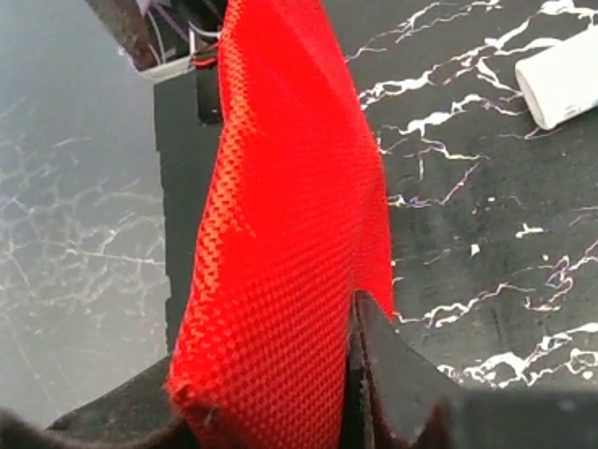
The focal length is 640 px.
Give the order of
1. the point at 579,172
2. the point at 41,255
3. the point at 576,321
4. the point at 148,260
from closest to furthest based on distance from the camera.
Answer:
the point at 576,321, the point at 579,172, the point at 148,260, the point at 41,255

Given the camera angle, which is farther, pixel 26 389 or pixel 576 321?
pixel 26 389

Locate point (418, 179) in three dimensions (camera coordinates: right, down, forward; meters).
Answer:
(0.081, -0.030, 0.425)

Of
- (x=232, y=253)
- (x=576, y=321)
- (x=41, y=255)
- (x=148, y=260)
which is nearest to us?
(x=232, y=253)

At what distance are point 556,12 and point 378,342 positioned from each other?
39.3 centimetres

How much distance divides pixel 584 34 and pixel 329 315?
1.151 ft

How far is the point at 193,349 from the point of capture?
0.064 meters

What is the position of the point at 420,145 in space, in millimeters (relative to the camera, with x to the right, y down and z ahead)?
(83, -54, 432)

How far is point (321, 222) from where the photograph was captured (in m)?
0.092

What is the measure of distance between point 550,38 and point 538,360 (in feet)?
0.702

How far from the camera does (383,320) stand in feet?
0.388

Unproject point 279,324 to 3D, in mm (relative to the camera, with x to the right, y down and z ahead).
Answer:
(-2, 12, 74)

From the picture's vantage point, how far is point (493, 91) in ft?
1.386

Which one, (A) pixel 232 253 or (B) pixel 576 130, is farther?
(B) pixel 576 130

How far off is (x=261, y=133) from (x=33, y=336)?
48.6 cm

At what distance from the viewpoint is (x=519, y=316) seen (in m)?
0.373

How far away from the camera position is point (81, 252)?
52.1cm

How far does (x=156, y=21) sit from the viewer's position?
0.510 m

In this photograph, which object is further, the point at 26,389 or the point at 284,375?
the point at 26,389

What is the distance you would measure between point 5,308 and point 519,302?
40.6cm

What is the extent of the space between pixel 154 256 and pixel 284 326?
43.0 cm

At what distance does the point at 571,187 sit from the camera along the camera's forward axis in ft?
1.258

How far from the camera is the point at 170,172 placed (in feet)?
1.669
